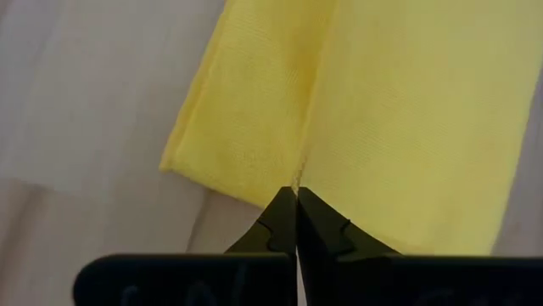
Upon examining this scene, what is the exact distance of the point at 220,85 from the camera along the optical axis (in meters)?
0.140

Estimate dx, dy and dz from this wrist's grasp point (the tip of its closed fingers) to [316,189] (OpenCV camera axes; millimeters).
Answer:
(14, 0, 44)

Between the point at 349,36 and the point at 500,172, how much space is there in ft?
0.459

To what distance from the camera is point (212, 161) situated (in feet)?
0.455

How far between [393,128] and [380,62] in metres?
0.041

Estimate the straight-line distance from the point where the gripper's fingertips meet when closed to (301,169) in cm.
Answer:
4.5

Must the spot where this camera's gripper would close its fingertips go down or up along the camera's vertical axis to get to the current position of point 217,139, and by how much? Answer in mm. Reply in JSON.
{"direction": "up", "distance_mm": 27}

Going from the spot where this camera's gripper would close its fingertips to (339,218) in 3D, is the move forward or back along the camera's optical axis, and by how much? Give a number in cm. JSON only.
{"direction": "back", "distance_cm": 3.1}

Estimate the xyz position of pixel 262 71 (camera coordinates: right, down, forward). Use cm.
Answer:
(-0.6, -4.4, 14.3)

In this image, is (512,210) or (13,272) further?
(512,210)

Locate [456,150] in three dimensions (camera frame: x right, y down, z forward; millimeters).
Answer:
(120, -4, 179)

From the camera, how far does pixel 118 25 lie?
13.6 centimetres

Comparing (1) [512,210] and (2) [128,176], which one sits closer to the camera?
(2) [128,176]

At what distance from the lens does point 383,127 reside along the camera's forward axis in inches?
6.54

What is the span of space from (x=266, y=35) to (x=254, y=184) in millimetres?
78

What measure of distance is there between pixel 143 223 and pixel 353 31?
0.156 metres

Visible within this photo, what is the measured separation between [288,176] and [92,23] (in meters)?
0.124

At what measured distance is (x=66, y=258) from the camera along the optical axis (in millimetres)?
127

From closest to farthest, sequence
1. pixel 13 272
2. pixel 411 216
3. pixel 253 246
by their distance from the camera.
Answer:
pixel 253 246, pixel 13 272, pixel 411 216

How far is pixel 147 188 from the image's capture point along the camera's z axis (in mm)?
137

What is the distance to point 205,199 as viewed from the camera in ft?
0.469

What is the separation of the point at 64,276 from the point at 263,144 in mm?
113

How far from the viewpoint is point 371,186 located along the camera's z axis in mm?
164

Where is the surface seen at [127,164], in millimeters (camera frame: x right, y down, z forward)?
(-72, 4, 135)

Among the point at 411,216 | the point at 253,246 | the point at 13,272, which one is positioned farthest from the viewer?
the point at 411,216

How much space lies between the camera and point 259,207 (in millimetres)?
150

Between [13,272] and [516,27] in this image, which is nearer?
[13,272]
